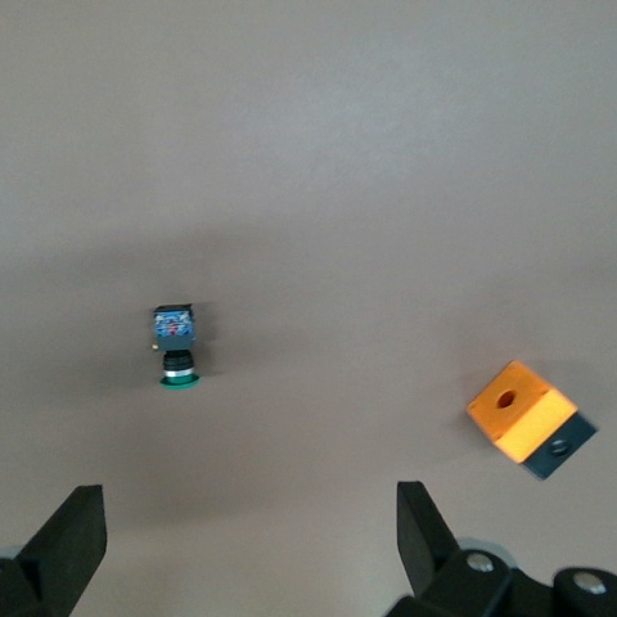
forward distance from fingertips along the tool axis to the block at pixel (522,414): 27.6 cm
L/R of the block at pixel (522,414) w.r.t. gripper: right
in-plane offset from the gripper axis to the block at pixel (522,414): 22.9 cm right, 6.7 cm down
